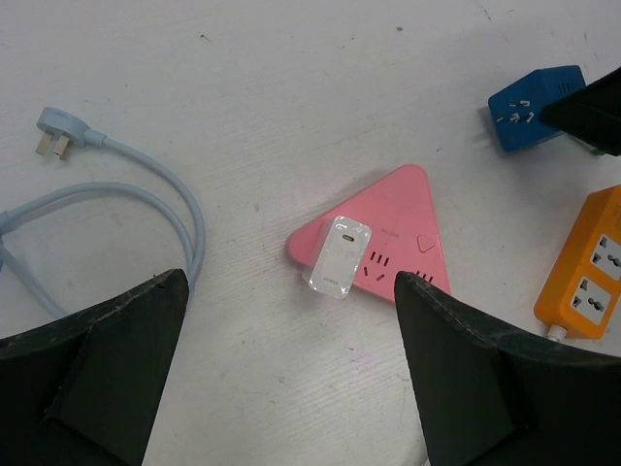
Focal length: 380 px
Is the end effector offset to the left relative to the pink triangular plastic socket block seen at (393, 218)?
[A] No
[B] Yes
B
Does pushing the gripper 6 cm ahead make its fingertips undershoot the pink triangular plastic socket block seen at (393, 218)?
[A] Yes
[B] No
A
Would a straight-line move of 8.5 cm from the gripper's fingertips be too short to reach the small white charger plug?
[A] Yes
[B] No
A
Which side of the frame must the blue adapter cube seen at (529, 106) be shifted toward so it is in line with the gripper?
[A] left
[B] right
A
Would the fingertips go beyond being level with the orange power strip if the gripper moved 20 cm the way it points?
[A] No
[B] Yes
B
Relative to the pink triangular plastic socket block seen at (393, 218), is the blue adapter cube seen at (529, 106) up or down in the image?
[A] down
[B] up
B
